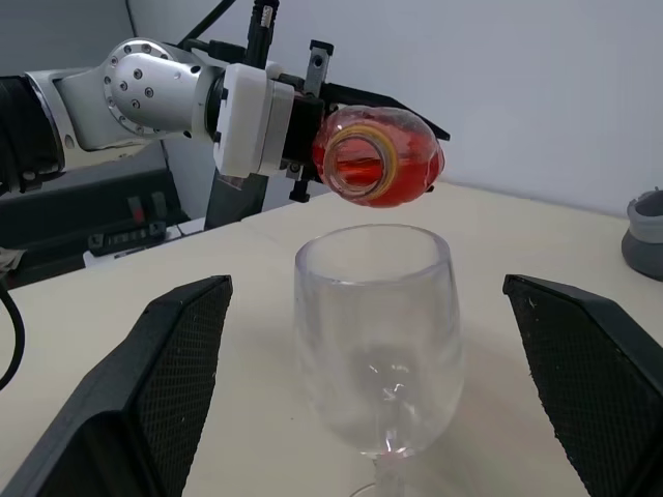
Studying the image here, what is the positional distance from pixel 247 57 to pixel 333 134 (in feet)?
0.27

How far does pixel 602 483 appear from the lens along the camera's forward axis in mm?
68

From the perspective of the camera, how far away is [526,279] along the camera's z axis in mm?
96

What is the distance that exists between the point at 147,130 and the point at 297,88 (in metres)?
0.11

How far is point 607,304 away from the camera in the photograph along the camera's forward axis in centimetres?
7.6

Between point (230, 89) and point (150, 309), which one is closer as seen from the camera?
point (150, 309)

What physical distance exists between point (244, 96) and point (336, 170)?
0.197 feet

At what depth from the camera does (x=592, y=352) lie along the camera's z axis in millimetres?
69

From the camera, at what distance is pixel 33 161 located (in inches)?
9.92

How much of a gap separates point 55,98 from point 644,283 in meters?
0.54

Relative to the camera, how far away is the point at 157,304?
0.08 m

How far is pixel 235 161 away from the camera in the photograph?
0.702 feet

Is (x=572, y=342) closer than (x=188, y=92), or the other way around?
(x=572, y=342)

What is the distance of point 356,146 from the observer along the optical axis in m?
0.19

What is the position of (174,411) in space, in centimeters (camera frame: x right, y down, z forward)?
(-2.6, 2.7, 6.8)

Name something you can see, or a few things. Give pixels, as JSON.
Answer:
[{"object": "wine glass", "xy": [376, 346]}]

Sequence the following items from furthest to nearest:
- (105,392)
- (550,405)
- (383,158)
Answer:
(383,158) > (550,405) > (105,392)

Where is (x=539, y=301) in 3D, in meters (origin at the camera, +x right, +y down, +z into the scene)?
(0.046, 0.011, 0.088)
